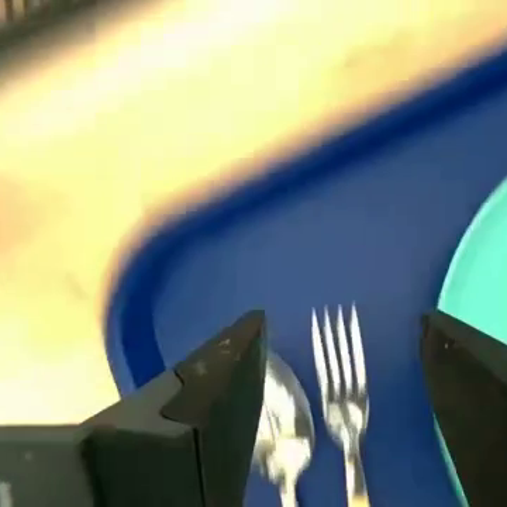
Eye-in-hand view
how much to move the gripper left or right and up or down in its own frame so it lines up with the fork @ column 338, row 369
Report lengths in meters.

right by 0.01, down by 0.08

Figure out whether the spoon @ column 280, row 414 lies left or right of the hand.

left

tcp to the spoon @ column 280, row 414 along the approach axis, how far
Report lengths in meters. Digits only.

0.09

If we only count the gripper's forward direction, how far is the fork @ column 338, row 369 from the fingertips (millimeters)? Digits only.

112

